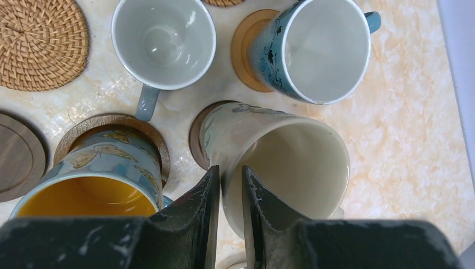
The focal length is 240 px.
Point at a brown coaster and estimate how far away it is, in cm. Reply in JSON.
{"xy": [256, 21], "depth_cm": 26.3}
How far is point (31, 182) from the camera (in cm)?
23.2
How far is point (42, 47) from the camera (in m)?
0.21
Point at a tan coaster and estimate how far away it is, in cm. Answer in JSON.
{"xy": [43, 27], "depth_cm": 20.7}
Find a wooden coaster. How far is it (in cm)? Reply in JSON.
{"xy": [22, 149], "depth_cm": 22.3}
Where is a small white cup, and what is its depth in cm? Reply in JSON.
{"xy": [163, 31], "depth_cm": 23.4}
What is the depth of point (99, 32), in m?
0.23
